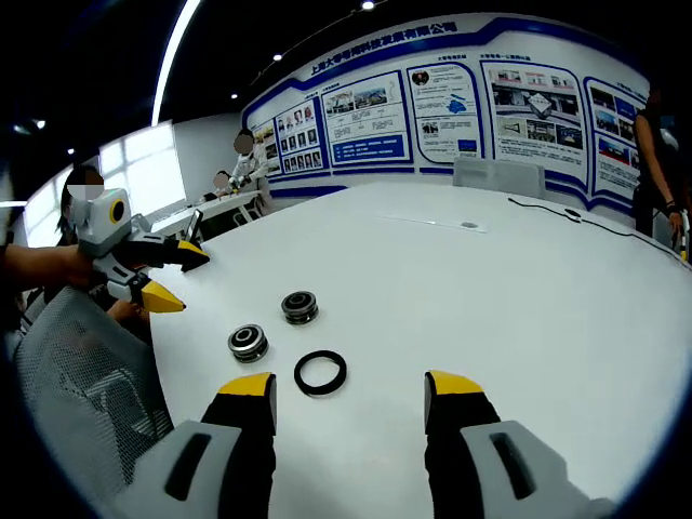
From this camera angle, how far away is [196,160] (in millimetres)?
3210

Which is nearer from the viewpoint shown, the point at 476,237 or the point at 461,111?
the point at 476,237

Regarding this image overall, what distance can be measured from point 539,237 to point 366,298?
16.42 inches

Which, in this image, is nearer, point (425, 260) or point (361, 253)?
point (425, 260)

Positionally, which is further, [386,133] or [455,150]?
[386,133]

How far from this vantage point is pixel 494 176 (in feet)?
2.721

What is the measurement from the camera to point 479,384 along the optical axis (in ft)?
0.480

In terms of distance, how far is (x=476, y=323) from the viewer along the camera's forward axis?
20.8cm

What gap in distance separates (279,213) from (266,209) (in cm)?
172.5

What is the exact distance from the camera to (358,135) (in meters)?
2.361

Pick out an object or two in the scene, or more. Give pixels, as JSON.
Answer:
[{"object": "loose black rubber ring", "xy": [321, 371]}]

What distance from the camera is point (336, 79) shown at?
207.9cm

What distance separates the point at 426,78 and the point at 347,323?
238.1cm

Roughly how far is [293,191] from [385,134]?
1927mm

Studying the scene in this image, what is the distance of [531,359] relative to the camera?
14.9cm

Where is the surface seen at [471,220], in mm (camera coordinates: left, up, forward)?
(-301, 118, 501)

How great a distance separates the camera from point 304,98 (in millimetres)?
2504

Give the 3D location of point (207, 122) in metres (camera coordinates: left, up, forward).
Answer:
(2.773, 2.809, 3.114)
